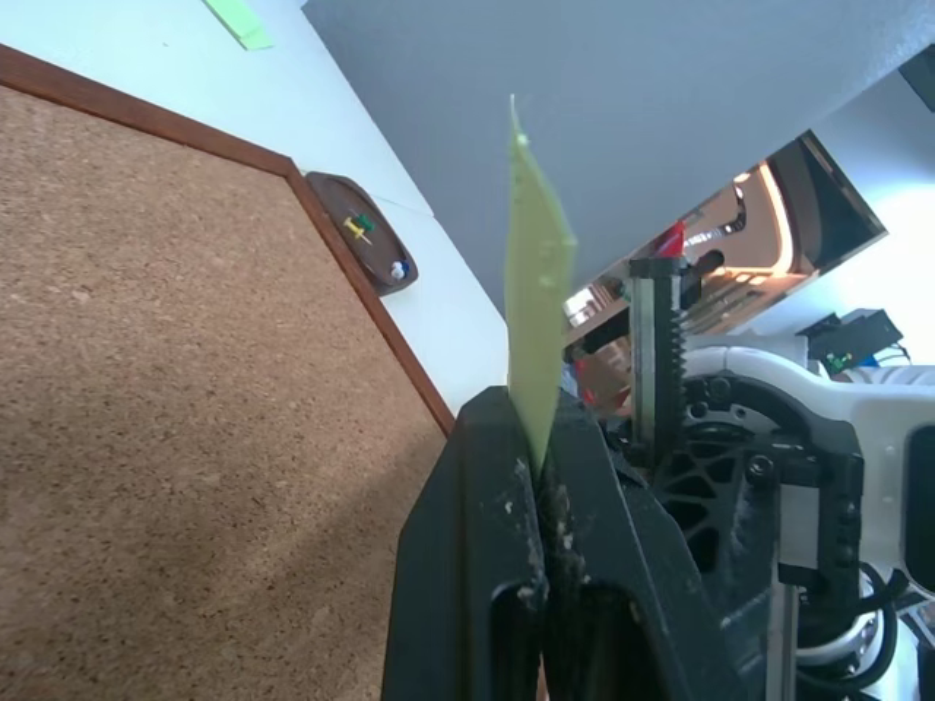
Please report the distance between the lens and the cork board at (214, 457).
about 16.6 cm
